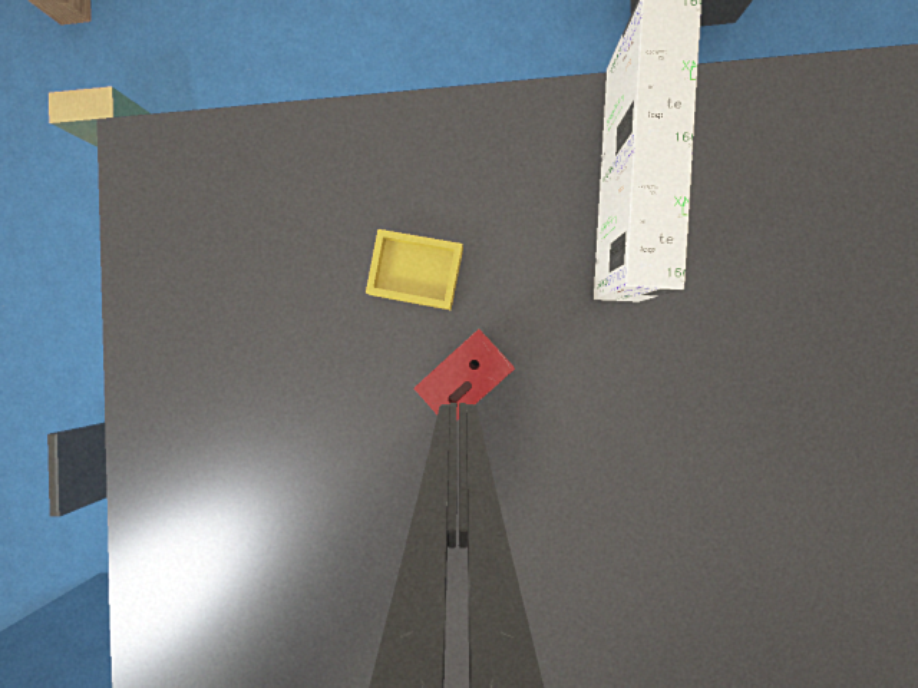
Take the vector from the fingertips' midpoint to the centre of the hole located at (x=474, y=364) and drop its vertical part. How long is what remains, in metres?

0.01 metres

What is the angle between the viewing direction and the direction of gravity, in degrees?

4 deg

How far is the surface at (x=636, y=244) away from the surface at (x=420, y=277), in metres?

0.16 metres

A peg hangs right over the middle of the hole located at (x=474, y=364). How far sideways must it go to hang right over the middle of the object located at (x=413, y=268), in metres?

0.09 metres

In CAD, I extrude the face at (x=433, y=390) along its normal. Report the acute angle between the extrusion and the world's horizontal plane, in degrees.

90 deg

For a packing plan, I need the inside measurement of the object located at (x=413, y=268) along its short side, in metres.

0.04 metres

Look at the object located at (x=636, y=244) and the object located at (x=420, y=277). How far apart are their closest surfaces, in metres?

0.11 metres

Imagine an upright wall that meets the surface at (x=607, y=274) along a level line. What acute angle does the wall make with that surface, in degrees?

0 deg

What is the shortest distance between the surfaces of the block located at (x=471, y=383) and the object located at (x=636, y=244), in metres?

0.09 metres

